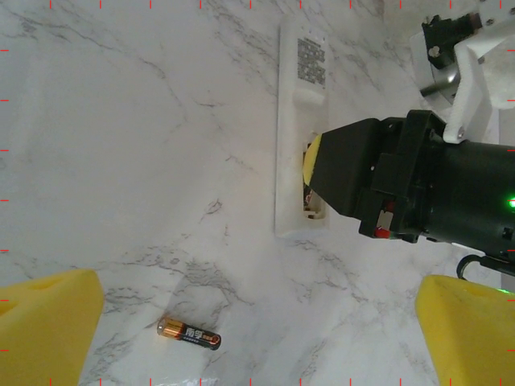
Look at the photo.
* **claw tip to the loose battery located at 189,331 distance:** 11.8 cm
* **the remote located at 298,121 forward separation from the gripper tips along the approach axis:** 17.4 cm
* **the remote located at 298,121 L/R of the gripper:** right
